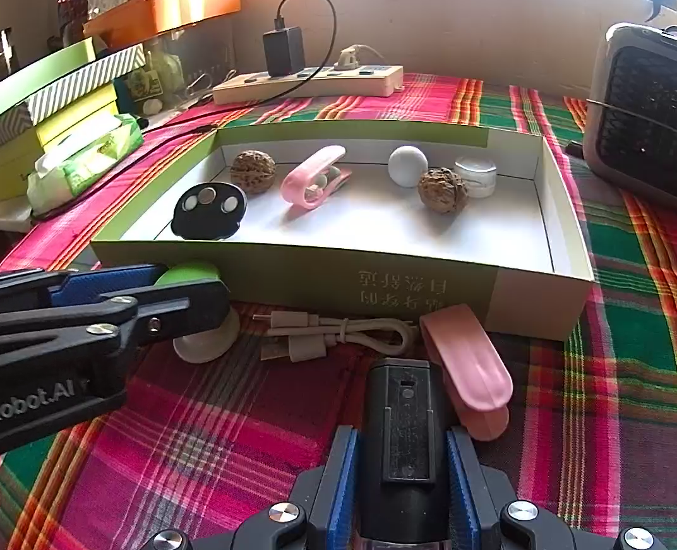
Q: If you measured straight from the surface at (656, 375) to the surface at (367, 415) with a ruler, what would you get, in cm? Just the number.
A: 13
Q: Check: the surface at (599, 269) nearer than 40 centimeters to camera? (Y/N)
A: Y.
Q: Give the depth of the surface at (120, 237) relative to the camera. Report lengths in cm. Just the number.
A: 21
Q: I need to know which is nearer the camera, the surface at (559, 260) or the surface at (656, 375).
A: surface at (656, 375)
